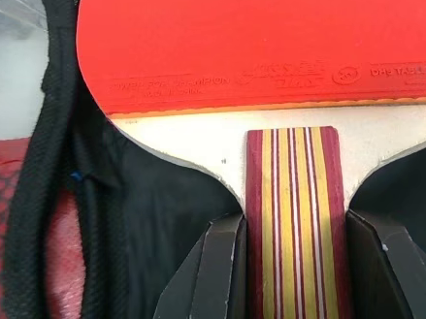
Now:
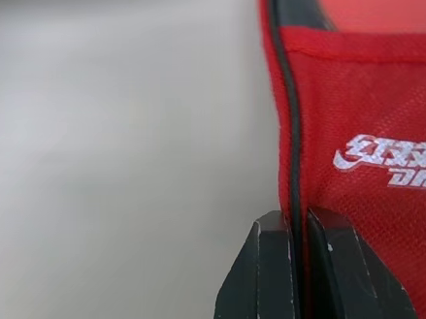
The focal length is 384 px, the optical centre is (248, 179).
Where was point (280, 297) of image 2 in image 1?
on the gripper
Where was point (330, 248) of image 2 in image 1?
on the gripper
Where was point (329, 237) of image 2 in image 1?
on the gripper
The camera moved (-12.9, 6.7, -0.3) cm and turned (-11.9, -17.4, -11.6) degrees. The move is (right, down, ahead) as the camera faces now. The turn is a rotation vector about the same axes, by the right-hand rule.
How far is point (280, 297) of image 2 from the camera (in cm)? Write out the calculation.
In image 1: it moves with the camera, so can't triangulate
Depth ≈ 6.6 cm
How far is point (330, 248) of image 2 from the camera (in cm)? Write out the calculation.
In image 1: it moves with the camera, so can't triangulate
Depth ≈ 7.4 cm
